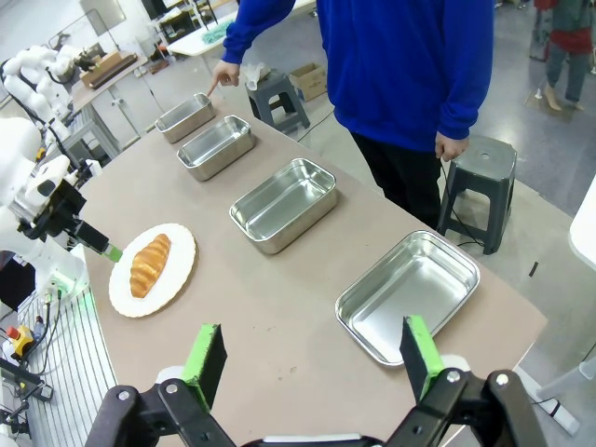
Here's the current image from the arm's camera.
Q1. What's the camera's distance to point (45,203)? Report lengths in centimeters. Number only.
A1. 43

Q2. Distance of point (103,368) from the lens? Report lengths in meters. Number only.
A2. 0.70

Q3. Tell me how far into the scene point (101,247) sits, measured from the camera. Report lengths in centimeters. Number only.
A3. 49

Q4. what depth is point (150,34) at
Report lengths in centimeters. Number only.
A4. 403

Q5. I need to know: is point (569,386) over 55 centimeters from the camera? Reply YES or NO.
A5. YES

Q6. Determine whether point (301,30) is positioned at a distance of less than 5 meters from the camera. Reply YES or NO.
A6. YES

